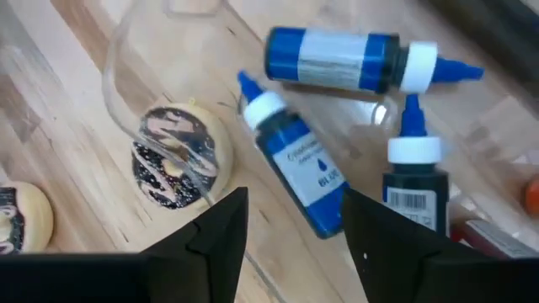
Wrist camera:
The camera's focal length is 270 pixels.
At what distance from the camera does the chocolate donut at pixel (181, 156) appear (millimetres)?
200 millimetres.

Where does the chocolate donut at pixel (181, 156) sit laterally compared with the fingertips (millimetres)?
Left by 75 millimetres.

